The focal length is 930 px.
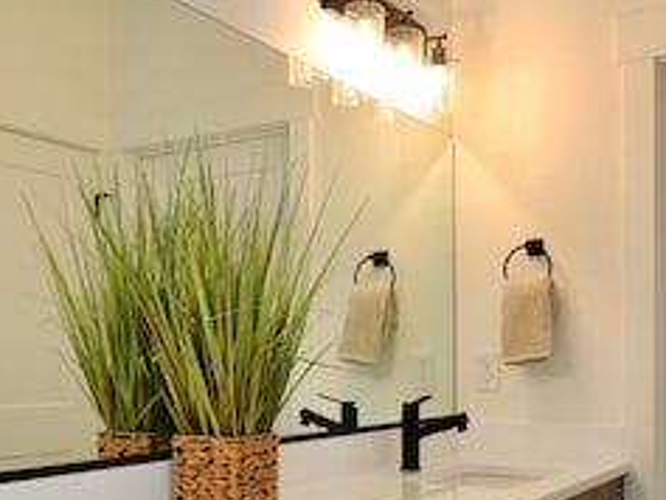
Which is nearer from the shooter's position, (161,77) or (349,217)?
(161,77)

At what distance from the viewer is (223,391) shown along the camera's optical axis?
1.68m

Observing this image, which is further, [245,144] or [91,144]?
[245,144]

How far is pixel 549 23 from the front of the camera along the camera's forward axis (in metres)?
2.81

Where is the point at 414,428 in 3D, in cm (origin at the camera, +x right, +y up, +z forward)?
(21, -46, 234)

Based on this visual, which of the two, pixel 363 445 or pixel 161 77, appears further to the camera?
pixel 363 445

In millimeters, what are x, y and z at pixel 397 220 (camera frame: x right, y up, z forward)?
(186, 77, 2666)

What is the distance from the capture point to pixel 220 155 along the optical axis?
2.00 meters

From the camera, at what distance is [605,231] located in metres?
2.64

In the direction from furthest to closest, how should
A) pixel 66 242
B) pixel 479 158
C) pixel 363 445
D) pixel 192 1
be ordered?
pixel 479 158
pixel 363 445
pixel 192 1
pixel 66 242

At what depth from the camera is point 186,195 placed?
1813mm

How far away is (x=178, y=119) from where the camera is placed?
1901 millimetres

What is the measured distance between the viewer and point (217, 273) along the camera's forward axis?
5.62 feet

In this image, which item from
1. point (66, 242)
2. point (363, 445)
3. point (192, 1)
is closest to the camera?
point (66, 242)

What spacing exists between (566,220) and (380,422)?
818 mm

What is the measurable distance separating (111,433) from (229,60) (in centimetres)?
85

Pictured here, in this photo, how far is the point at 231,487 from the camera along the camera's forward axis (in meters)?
1.64

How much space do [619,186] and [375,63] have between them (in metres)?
0.77

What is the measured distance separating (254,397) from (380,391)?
84cm

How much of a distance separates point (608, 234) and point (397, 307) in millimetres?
637

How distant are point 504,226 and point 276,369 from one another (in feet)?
4.17

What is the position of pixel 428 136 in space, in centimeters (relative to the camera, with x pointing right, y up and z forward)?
(29, 33, 283)

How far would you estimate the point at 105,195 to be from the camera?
5.59ft
